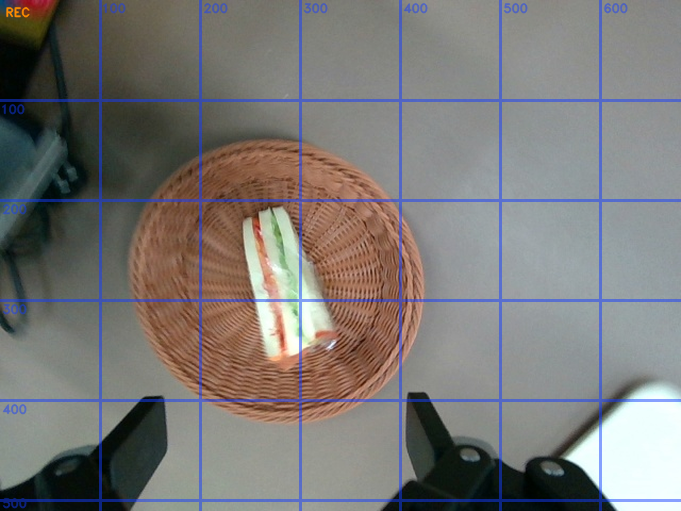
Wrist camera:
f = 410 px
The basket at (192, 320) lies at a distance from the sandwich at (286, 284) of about 15.5 centimetres.
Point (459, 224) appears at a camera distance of 43.2 centimetres.
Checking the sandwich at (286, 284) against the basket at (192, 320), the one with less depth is the sandwich.
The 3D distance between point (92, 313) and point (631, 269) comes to 60.5 centimetres.
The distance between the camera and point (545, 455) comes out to 49.7 centimetres.
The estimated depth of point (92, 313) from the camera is 48.3 centimetres.
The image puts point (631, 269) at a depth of 43.4 centimetres.
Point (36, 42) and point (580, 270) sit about 59.4 centimetres from each other.
